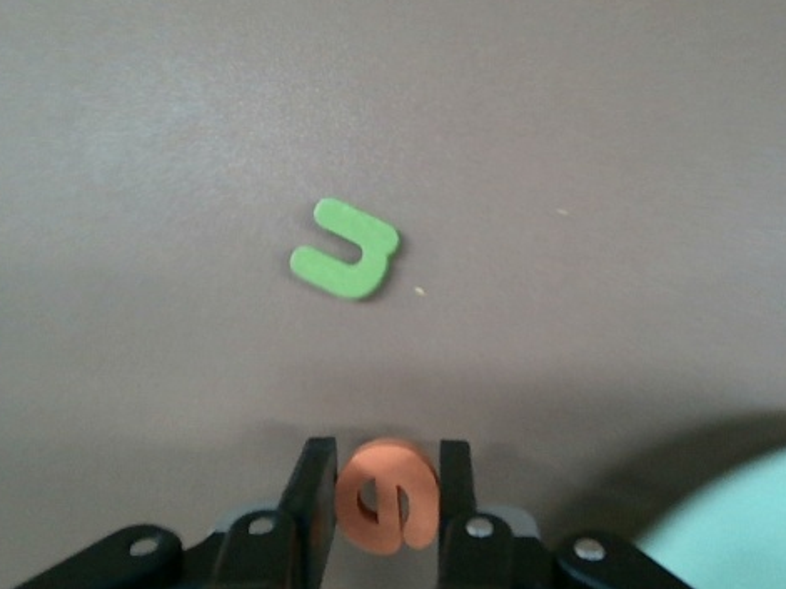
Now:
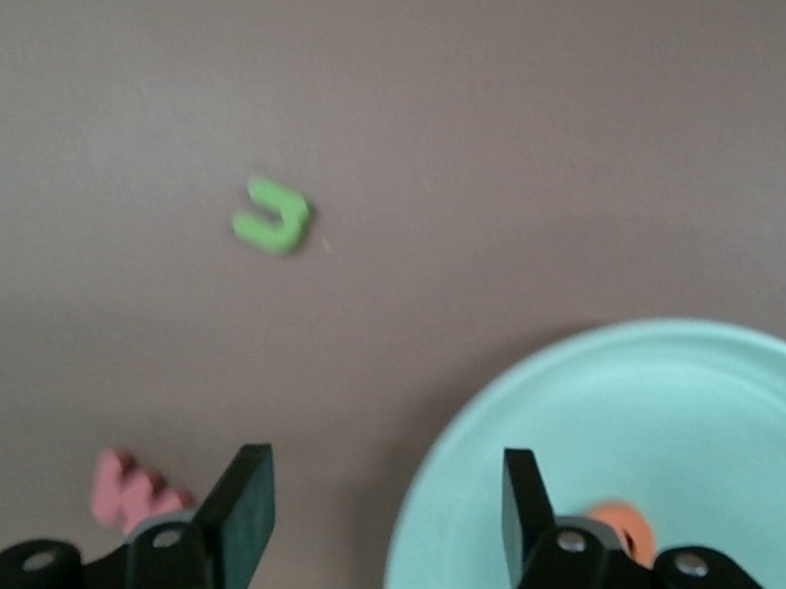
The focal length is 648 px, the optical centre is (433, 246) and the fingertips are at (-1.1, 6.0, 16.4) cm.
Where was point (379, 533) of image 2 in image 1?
out of view
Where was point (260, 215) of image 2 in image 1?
[330, 246]
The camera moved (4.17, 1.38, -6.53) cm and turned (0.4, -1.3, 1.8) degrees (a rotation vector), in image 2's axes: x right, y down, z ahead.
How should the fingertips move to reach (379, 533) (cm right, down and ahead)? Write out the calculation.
Same point in image 1: out of view, so can't triangulate
Depth by eye ≈ 24.5 cm
Right of the camera = (x − centre x) × depth ÷ focal length = (379 − 433) × 24.5 ÷ 648 = -2.0 cm
Down from the camera = (y − centre y) × depth ÷ focal length = (533 − 246) × 24.5 ÷ 648 = 10.9 cm
Offset = (right, down, depth) − fingertips = (-2.0, 10.9, 24.5) − (-1.1, 6.0, 16.4) = (-0.9, 4.9, 8.1) cm
Would closing now pinch that exact spot? no
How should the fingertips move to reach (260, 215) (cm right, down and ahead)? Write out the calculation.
Same point in image 1: (330, 246)
Lens distortion: small
With the camera's turn undone = (330, 246) rotated by (-0.4, 1.3, -1.8) degrees = (345, 254)
Disparity in x = 345 − 260 = 85 px
Pixels from centre = 345 − 433 = -88 px
Depth = (focal length × move right − pixels from centre × move ahead) ÷ disparity = (648 × 4.17 − (-88) × (-6.53)) ÷ 85 = (2702.16 − 574.64) ÷ 85 = 2127.52 ÷ 85 = 25.0 cm
Right of the camera = (x − centre x) × depth ÷ focal length = (260 − 433) × 25.0 ÷ 648 = -6.7 cm
Down from the camera = (y − centre y) × depth ÷ focal length = (215 − 246) × 25.0 ÷ 648 = -1.2 cm
Offset = (right, down, depth) − fingertips = (-6.7, -1.2, 25.0) − (-1.1, 6.0, 16.4) = (-5.6, -7.2, 8.6) cm
Would closing now pinch that exact spot? no
